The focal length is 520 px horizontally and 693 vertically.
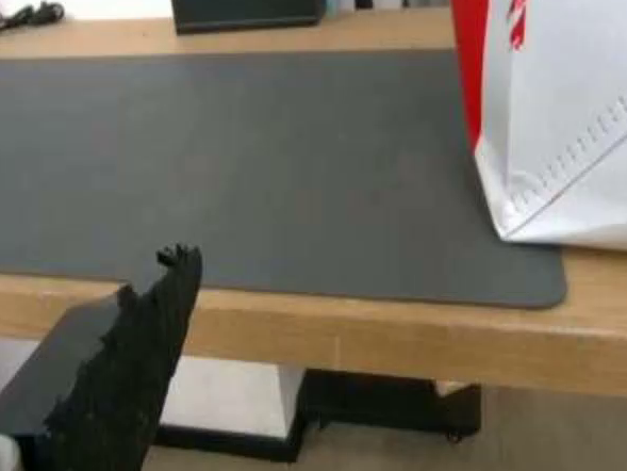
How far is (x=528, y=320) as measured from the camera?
0.200 meters

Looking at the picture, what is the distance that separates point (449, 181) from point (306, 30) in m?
0.451

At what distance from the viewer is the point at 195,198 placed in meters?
0.319

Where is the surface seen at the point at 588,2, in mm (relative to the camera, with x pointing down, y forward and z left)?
(-68, 194, -107)

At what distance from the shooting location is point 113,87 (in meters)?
0.538

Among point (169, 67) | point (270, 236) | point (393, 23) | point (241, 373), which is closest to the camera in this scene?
point (270, 236)

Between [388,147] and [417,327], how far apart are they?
0.520 feet

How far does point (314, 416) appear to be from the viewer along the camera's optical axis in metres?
1.384

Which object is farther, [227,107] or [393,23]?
[393,23]

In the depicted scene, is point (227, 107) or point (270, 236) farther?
point (227, 107)

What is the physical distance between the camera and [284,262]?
25.3 centimetres

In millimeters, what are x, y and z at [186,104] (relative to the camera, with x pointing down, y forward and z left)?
(-84, 471, 108)

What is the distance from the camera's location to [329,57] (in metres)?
0.572

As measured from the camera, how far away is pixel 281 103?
0.447 metres

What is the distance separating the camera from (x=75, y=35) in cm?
82.7

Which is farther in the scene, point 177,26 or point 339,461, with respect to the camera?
point 339,461

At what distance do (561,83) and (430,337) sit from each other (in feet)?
0.314

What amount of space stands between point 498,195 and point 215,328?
5.47 inches

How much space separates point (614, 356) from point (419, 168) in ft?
0.504

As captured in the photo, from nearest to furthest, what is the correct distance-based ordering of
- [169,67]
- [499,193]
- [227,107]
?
[499,193] → [227,107] → [169,67]

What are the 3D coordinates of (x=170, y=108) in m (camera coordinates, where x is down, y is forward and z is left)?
(-0.082, 0.469, 0.121)

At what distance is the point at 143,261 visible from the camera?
271mm

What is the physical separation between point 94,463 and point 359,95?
15.41 inches
